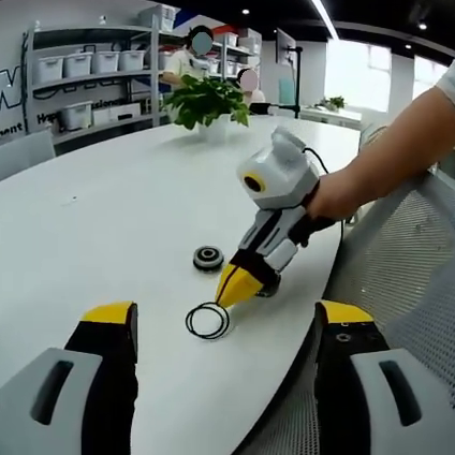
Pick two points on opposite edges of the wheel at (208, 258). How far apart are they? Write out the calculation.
True size ≈ 4.2 cm
Endpoints: (193, 258), (223, 258)
Size in pixels = 223 - 193 = 30 px
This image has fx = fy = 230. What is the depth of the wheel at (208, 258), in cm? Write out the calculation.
Depth = focal length × true size / size in pixels = 230 × 4.2 / 30 = 32.2 cm
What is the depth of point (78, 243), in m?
0.342
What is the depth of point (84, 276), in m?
0.277
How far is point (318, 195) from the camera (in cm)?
24.7
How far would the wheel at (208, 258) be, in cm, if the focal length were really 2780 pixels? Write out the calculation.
Depth = focal length × true size / size in pixels = 2780 × 4.2 / 30 = 389.2 cm
